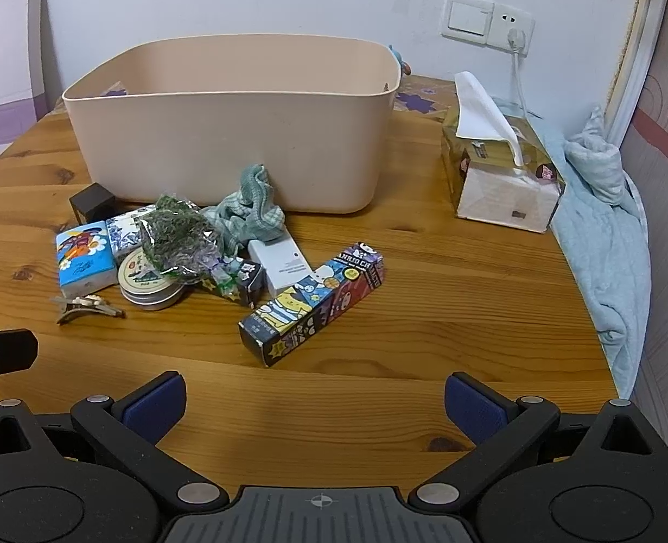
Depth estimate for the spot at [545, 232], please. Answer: 370 millimeters
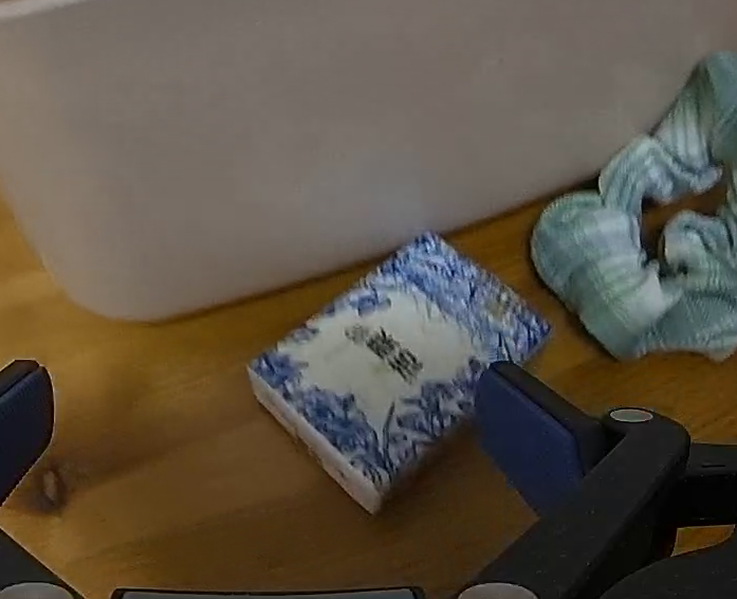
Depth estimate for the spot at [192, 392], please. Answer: 212 millimeters
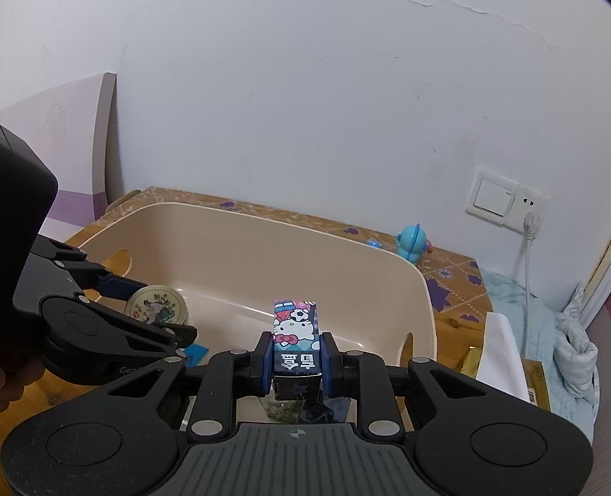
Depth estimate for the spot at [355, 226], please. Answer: 573 millimeters
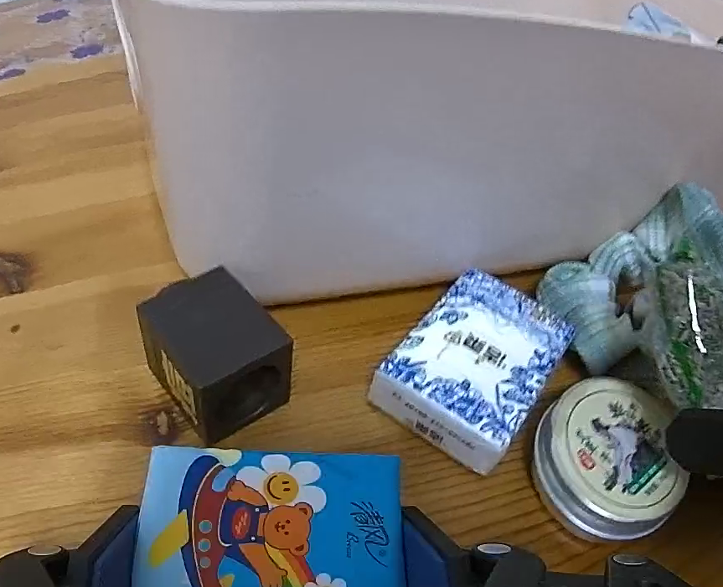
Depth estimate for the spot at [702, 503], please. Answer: 192 millimeters
